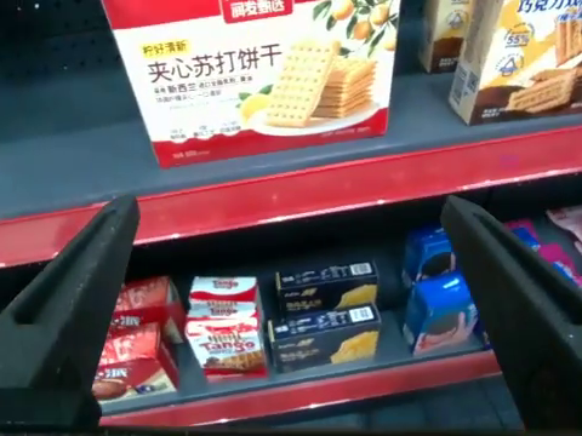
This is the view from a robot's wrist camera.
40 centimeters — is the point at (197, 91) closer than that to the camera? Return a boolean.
True

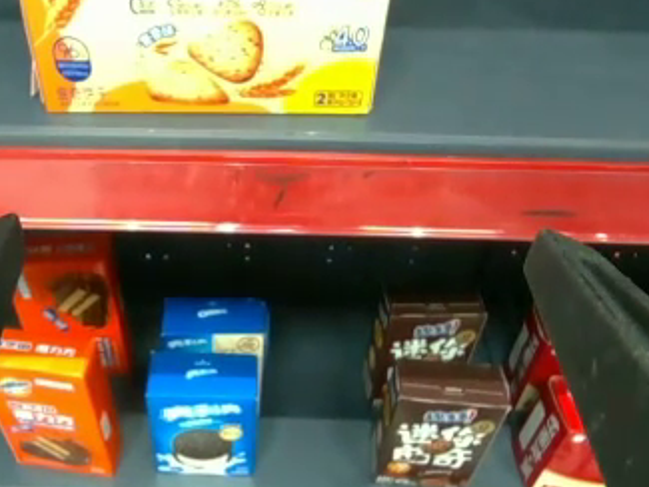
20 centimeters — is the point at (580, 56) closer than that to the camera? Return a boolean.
False

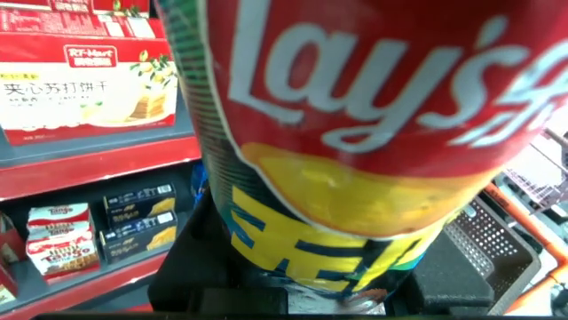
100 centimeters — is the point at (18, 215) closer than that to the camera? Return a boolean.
True

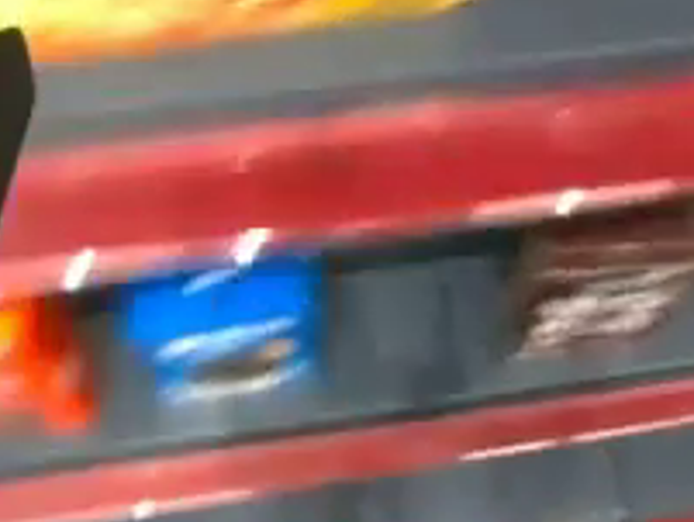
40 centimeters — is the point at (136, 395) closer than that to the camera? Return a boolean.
False

